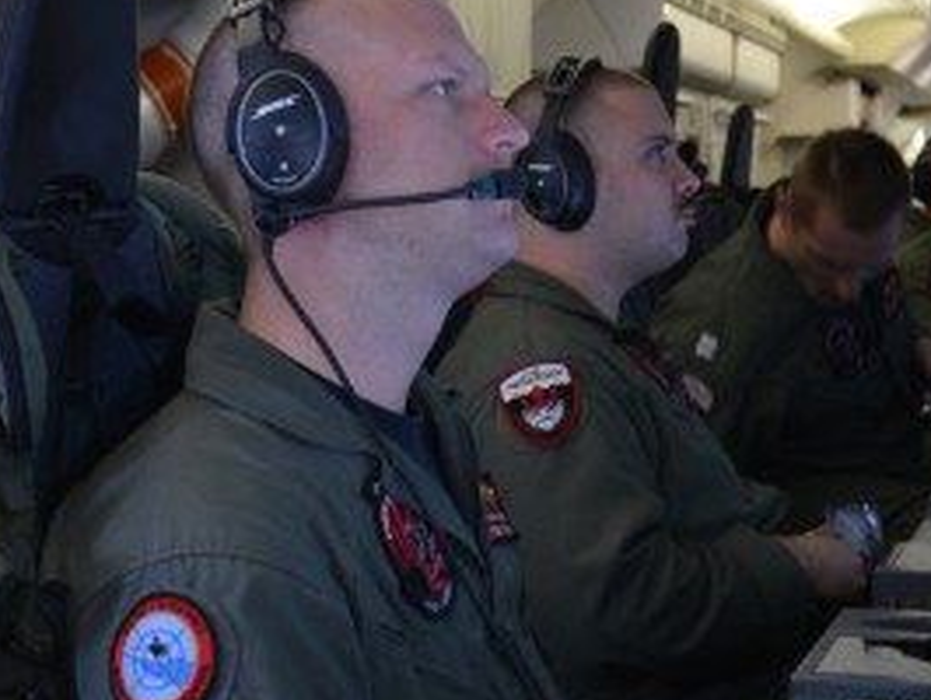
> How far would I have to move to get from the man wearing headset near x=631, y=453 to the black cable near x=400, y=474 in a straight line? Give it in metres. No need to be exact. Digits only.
0.7
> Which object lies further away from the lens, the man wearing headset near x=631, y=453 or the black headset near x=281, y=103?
man wearing headset
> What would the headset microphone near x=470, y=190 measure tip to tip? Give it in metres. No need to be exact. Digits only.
0.2
